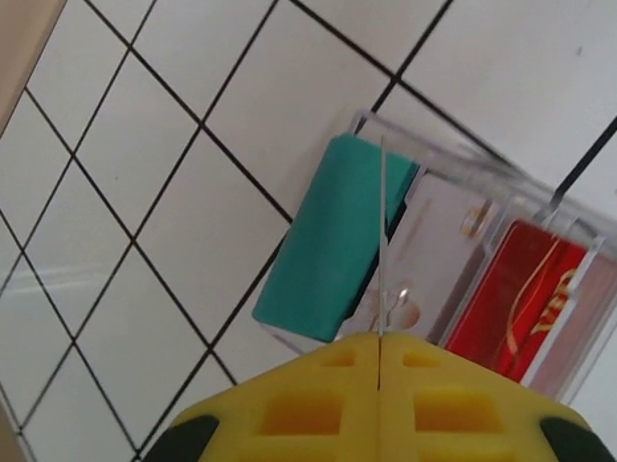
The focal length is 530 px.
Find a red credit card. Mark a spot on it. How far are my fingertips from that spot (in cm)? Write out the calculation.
Where the fingertips would meet: at (380, 359), depth ~ 9.4 cm
Red credit card: at (517, 303), depth ~ 19.2 cm
Ahead = object depth - fingertip depth = 19.2 - 9.4 = 9.8 cm
Right of the fingertips ~ 5.2 cm
Down from the fingertips ~ 1.6 cm
Distance = sqrt(ahead**2 + right**2 + down**2) = sqrt(9.8**2 + 5.2**2 + 1.6**2) = 11.2 cm
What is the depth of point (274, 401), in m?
0.070
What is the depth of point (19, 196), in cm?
43.9
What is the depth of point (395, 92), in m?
0.271
